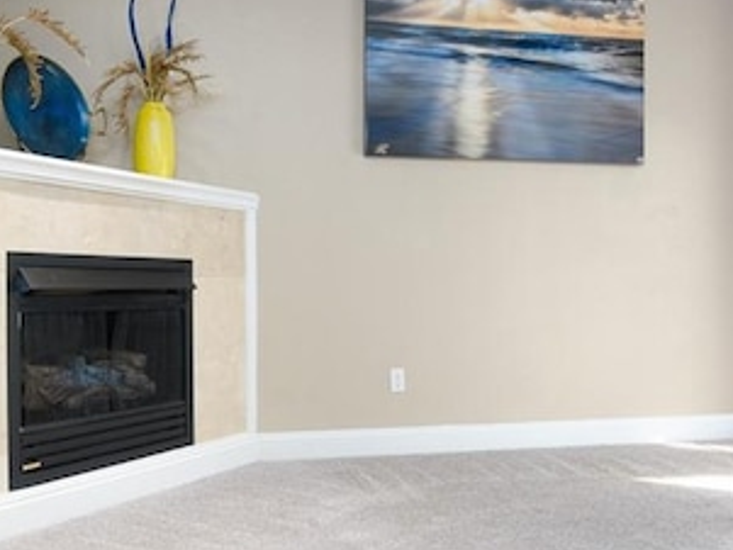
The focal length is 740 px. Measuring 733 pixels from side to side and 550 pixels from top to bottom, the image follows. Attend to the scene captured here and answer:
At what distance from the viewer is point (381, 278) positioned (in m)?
3.53

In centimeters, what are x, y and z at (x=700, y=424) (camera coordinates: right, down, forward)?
(168, 76, 396)

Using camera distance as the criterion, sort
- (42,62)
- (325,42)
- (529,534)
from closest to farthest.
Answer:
(529,534)
(42,62)
(325,42)

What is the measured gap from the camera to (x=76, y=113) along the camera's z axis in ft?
9.29

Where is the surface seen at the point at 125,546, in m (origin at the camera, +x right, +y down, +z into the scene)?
(-0.72, 0.80, 2.14)

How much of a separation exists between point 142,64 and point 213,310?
1121 mm

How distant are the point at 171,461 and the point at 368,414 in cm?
101

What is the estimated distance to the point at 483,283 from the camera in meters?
3.67

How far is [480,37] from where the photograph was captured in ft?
11.9

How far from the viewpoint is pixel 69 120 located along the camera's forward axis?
282cm

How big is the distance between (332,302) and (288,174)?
630 mm

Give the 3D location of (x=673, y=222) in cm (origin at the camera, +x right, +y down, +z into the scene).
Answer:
(155, -27, 397)

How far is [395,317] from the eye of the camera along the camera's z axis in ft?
11.6

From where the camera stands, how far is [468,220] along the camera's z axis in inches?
144

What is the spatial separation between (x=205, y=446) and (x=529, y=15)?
254 cm

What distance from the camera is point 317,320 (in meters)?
3.43

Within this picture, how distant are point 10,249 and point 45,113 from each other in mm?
773

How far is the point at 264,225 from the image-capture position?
3.37 m

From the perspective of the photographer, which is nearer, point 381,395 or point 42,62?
point 42,62

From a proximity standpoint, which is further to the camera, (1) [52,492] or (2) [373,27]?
(2) [373,27]

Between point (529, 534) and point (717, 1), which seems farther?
point (717, 1)

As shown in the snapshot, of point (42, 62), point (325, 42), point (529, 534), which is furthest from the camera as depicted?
point (325, 42)

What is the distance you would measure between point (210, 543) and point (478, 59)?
254cm
